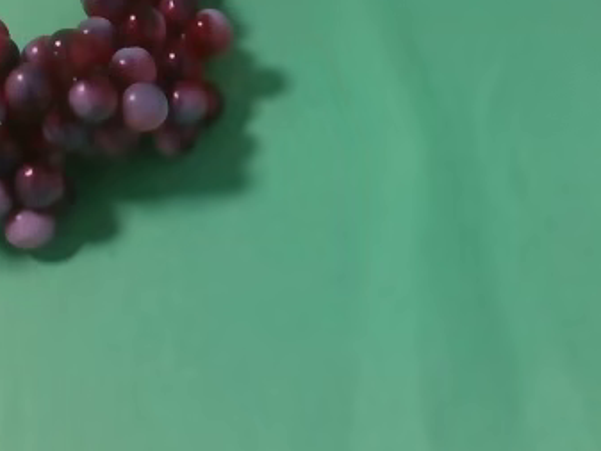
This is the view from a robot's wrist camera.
In the pointing direction, the distance still to close between the jaws and the grapes at pixel 82,75 is 11.3 inches.
Measured against the claw, the grapes at pixel 82,75 lies left.
